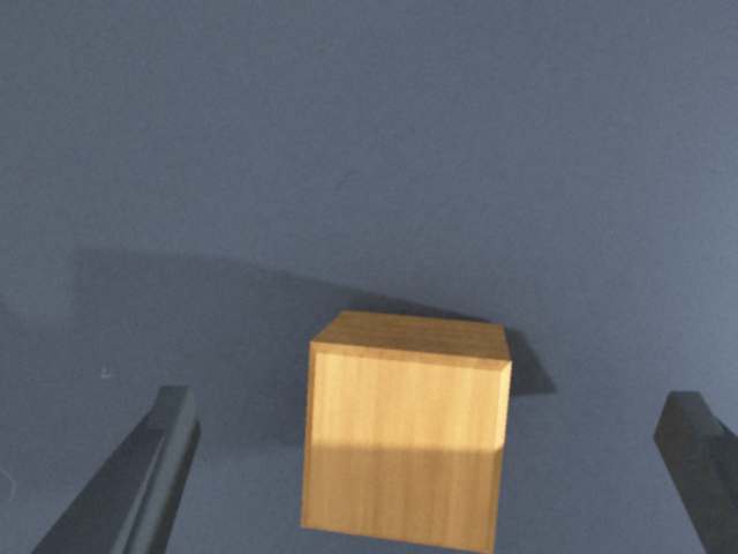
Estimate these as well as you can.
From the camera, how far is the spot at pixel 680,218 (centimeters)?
Somewhere near 13.0 cm.

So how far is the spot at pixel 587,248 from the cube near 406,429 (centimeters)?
I'd say 5.5 cm.

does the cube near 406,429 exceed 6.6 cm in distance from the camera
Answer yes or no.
Yes.

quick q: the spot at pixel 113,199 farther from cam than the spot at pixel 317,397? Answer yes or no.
Yes.

